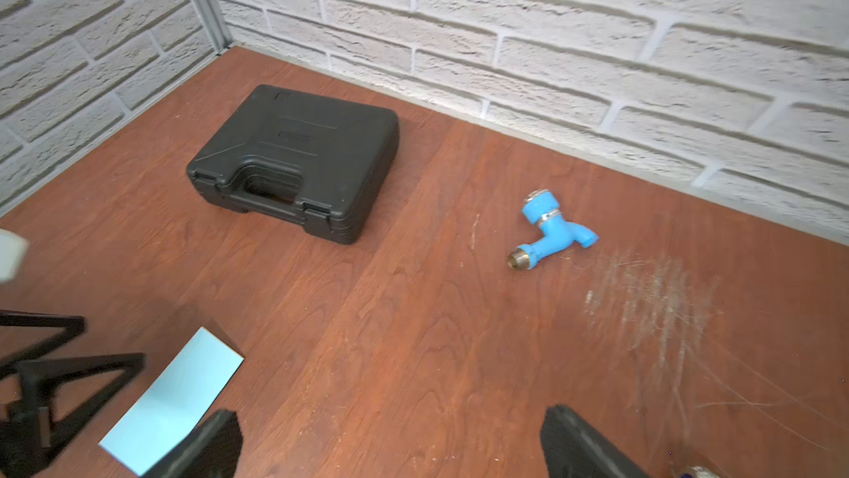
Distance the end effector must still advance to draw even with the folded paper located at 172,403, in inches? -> Approximately 6.2 inches.
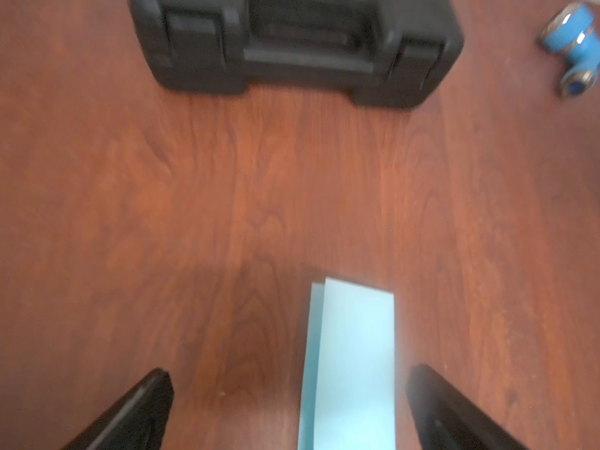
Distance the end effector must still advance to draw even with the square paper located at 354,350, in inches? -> Approximately 1.5 inches.
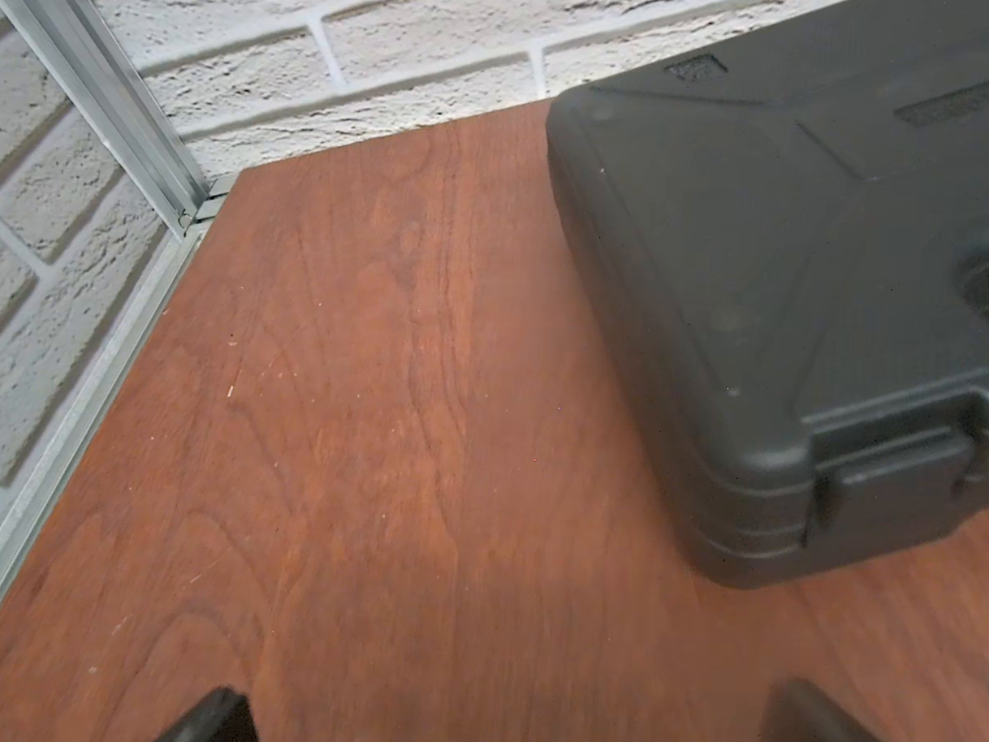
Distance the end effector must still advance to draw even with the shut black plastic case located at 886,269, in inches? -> Approximately 2.8 inches.
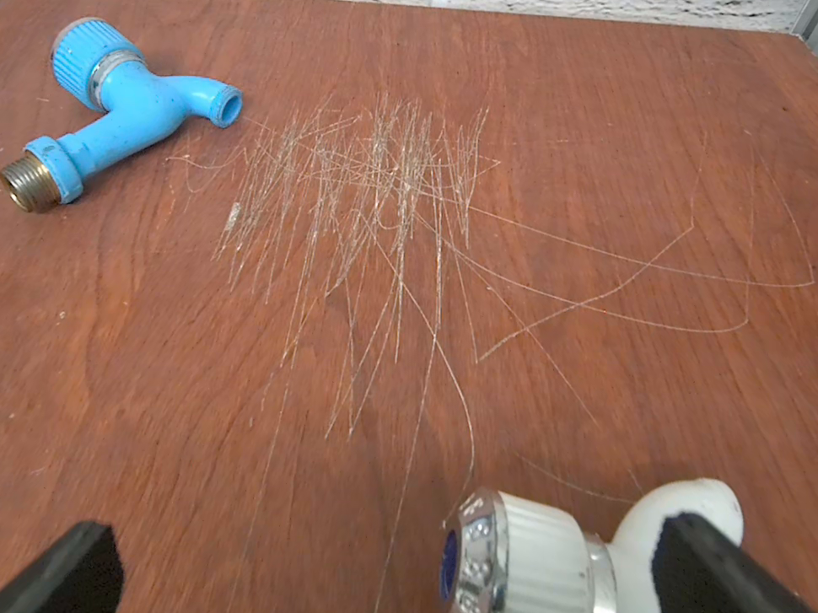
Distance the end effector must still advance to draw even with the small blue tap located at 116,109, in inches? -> Approximately 7.3 inches.
